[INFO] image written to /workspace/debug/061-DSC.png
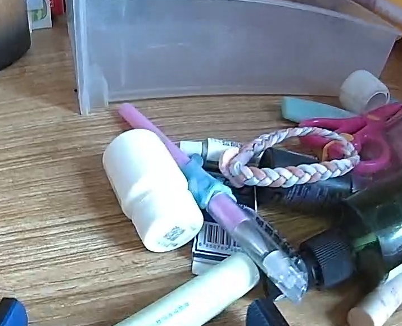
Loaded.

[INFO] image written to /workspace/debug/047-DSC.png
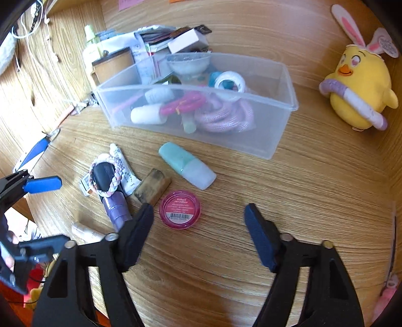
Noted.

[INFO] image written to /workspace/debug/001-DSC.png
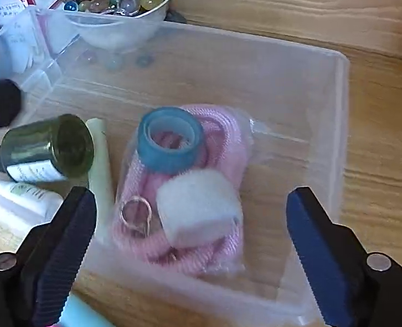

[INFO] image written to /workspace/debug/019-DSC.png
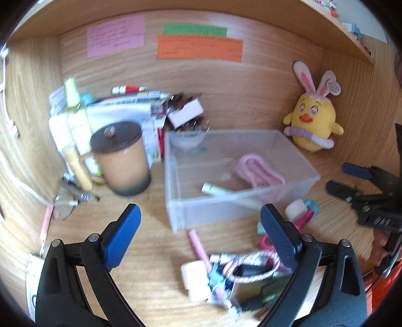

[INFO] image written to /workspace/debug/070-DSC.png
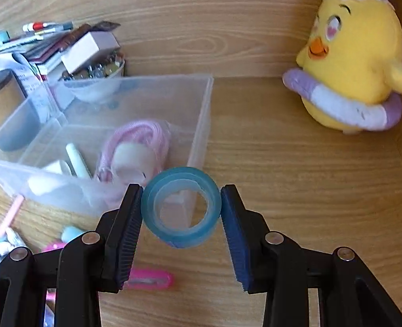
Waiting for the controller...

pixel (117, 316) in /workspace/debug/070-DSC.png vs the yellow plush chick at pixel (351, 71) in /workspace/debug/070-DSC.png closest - pixel (117, 316) in /workspace/debug/070-DSC.png
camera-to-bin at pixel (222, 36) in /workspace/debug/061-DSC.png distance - 203 mm
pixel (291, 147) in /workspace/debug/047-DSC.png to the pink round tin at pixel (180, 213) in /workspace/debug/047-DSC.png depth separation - 44 mm
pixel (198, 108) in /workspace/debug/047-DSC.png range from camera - 145 mm
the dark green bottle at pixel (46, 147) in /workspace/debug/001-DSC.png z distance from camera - 186 mm
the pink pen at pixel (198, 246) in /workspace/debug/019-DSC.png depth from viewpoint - 190 mm
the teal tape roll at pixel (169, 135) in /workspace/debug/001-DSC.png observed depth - 207 mm
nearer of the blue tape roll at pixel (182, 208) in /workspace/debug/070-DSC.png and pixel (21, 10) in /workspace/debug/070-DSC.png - the blue tape roll at pixel (182, 208) in /workspace/debug/070-DSC.png
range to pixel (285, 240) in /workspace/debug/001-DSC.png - 205 mm
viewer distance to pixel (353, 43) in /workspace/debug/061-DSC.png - 238 mm
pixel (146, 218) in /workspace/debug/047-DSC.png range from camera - 96 mm
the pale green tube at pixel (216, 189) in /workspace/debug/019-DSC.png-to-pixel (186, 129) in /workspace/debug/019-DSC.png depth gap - 77 mm
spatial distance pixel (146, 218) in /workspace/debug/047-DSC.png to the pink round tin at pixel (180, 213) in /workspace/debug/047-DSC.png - 35 mm
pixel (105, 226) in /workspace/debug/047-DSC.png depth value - 130 mm
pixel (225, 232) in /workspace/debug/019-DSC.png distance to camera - 218 mm
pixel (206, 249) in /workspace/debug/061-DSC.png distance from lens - 134 mm
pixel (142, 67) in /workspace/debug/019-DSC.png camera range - 292 mm
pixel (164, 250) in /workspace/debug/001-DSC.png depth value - 175 mm
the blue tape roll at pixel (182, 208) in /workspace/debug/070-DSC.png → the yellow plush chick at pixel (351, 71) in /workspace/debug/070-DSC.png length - 209 mm
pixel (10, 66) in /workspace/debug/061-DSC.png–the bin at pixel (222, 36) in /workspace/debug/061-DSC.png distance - 168 mm
